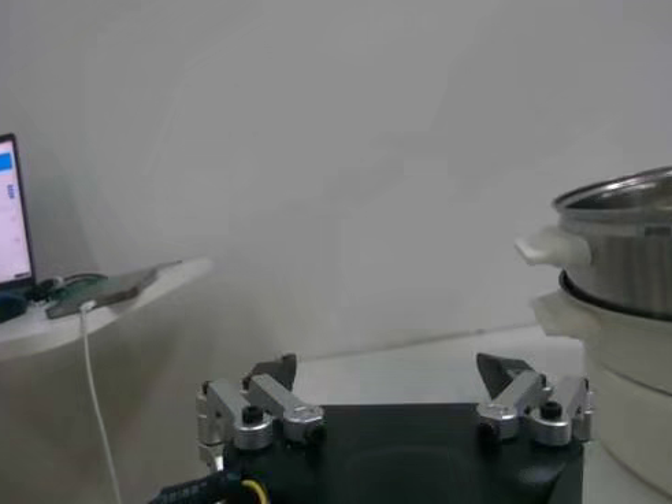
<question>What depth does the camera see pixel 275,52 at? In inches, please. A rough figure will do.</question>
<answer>I'd say 27 inches.</answer>
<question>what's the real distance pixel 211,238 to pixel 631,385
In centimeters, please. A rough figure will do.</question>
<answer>64 centimeters</answer>
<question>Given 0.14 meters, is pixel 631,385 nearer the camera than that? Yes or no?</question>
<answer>No.</answer>
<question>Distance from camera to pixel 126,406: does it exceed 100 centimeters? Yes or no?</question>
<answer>No.</answer>
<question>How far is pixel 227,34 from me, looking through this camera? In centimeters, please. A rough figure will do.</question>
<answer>The camera is 71 centimeters from pixel 227,34.</answer>
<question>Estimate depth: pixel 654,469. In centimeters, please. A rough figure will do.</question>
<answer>Roughly 30 centimeters from the viewpoint.</answer>
